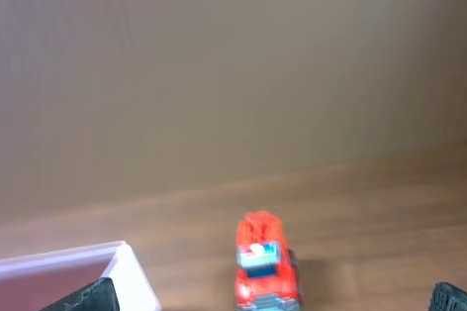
### Give me the fingertip distance to the red plastic toy truck. Use a full sentence.
The red plastic toy truck is located 21.9 centimetres from the end effector's fingertips.

### need to line the fingers up with the white container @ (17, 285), which way, left or right? Use a full sentence.
Aligning the TCP with the white container requires a shift to the left.

### Distance the end effector must still advance to draw even with the white container? Use a full sentence.
The white container lies ahead of the gripper tips, along the gripper axis, by 18.9 centimetres.

